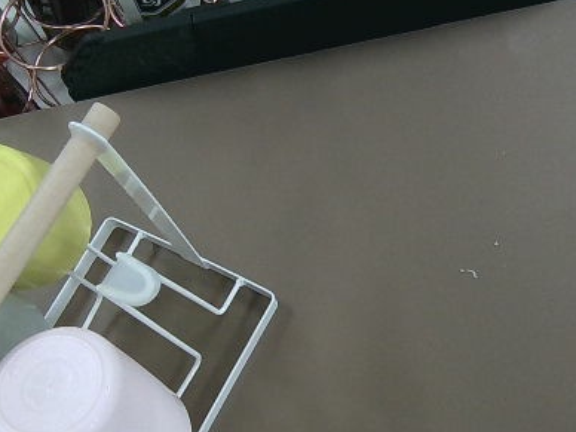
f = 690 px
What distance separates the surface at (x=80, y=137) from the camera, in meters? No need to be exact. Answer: Around 0.30m.
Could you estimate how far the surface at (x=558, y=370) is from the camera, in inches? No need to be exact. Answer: I'd say 16in.
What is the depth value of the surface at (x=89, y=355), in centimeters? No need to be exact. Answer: Maybe 28cm.
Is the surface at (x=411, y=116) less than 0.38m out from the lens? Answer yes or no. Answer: no
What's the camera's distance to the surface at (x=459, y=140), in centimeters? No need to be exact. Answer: Close to 47cm.
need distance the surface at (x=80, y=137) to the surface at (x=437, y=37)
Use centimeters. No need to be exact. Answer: I'd say 30cm.
